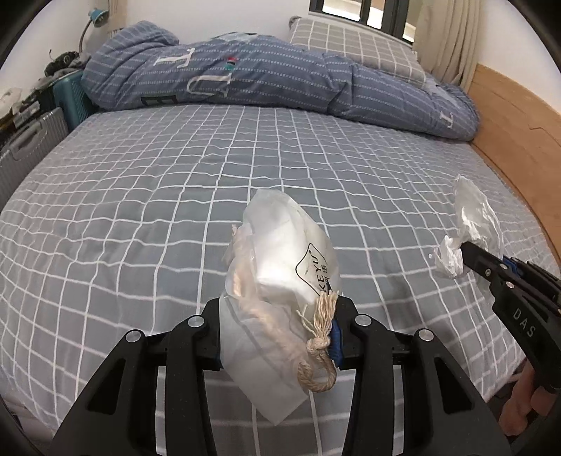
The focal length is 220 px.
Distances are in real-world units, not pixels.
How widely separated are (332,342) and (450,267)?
0.119 m

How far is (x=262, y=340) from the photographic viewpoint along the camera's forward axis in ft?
0.251

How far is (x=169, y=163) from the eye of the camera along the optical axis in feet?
1.142

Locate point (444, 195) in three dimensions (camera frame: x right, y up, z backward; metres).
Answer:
(0.392, 0.083, -0.395)

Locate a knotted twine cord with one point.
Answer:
[320, 347]

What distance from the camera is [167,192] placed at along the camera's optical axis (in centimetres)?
28.8

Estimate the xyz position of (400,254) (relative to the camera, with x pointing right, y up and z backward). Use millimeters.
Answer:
(165, -33, -258)

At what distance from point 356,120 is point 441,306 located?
0.668 metres

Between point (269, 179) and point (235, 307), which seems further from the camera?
point (269, 179)

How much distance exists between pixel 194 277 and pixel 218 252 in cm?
4.0

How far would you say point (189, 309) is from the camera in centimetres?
17.9

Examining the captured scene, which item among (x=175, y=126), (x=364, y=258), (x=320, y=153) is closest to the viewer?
(x=364, y=258)

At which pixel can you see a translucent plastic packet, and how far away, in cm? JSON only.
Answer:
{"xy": [280, 266], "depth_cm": 8.5}

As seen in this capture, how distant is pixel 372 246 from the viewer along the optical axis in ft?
0.859

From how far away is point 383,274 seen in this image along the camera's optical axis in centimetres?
23.5

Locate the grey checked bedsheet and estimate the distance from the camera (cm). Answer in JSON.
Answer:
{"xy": [140, 197], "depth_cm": 27.3}

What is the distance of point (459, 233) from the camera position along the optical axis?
128 millimetres

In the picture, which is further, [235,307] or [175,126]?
[175,126]

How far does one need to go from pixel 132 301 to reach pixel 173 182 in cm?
20.1

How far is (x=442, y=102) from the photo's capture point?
2.040 feet
